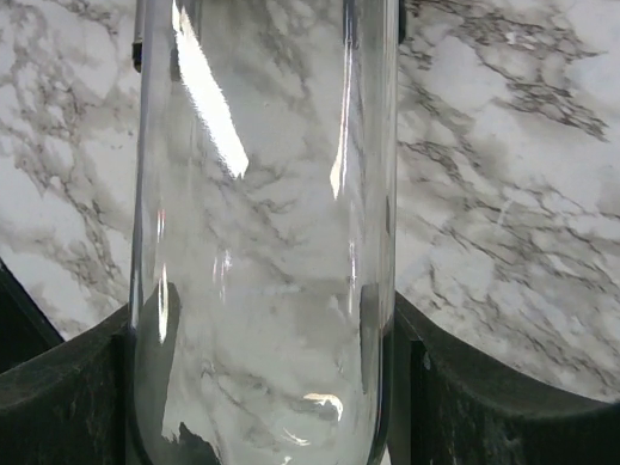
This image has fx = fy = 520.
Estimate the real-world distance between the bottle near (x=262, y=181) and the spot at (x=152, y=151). Straight line: 2.3 cm.
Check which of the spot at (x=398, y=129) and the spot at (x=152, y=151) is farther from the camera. The more distant is the spot at (x=398, y=129).
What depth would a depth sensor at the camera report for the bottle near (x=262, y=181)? Estimated at 9.7 cm.
